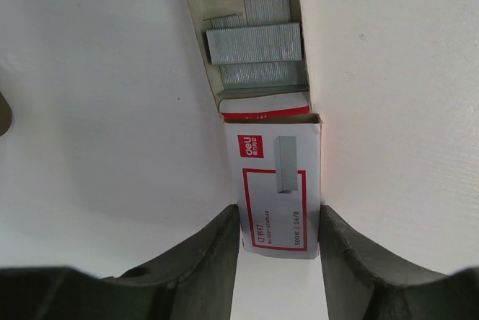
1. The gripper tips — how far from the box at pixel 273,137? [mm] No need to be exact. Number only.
42
